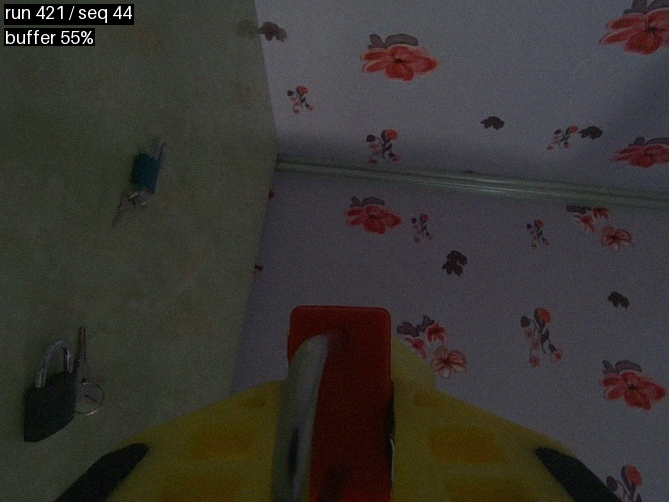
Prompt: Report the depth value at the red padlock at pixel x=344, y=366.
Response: 8.2 centimetres.

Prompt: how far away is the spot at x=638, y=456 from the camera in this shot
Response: 70.4 centimetres.

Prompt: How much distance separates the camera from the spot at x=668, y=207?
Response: 87.1 centimetres.

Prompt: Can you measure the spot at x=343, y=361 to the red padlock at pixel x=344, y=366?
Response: 0.1 centimetres.

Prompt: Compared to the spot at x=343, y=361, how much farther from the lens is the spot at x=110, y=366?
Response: 21.8 centimetres.

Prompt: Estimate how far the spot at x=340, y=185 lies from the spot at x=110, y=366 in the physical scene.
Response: 65.5 centimetres.

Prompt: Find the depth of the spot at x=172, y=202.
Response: 37.9 centimetres.

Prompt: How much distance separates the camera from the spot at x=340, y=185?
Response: 88.9 centimetres.

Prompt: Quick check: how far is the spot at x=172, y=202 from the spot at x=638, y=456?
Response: 84.9 centimetres.

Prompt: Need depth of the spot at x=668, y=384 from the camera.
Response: 74.9 centimetres.

